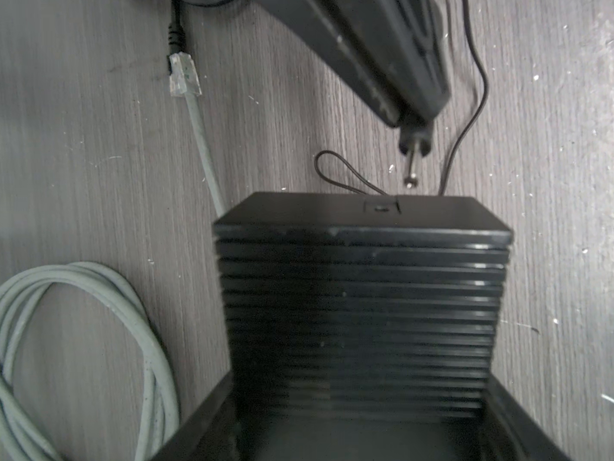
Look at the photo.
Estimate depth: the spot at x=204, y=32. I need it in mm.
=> 207 millimeters.
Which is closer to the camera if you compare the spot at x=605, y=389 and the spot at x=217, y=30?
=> The spot at x=605, y=389.
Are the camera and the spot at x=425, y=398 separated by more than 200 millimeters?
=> Nope.
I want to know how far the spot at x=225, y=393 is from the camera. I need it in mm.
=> 82 millimeters.
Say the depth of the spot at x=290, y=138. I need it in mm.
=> 186 millimeters.
